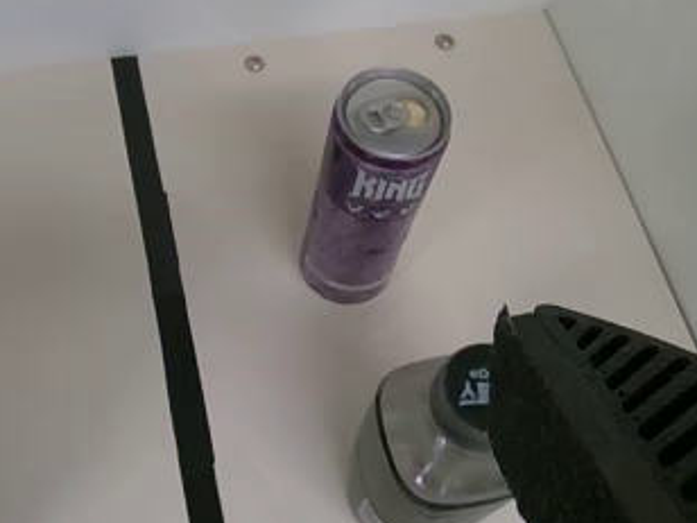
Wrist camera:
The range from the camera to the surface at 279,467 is 0.488 meters.
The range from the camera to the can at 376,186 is 0.428 meters.
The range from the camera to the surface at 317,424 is 0.502 meters.
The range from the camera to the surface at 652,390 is 0.097 meters.
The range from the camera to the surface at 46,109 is 0.575 meters.
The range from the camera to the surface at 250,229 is 0.555 meters.
